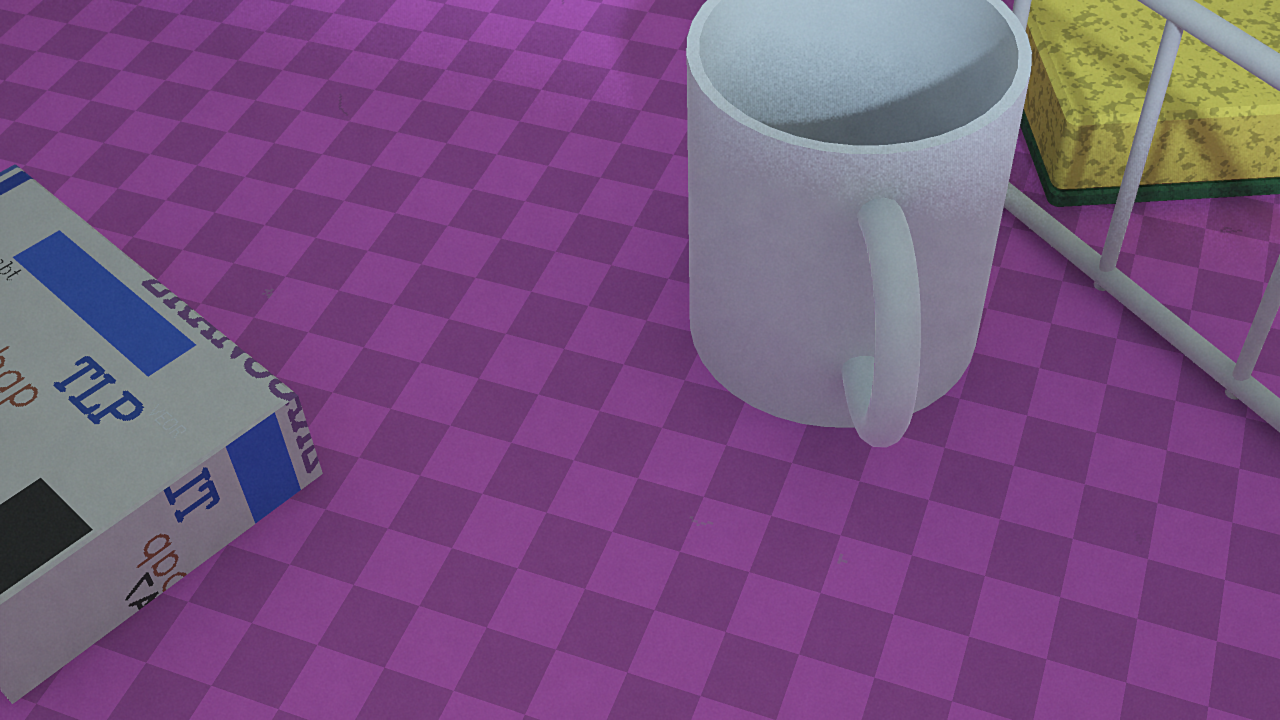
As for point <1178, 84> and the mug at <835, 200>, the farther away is point <1178, 84>.
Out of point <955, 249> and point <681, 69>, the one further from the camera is point <681, 69>.
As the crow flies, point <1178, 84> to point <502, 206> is 0.203m.
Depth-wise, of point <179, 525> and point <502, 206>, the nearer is point <179, 525>.
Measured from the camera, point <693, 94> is 0.337m away.
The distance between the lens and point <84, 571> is 0.327m.
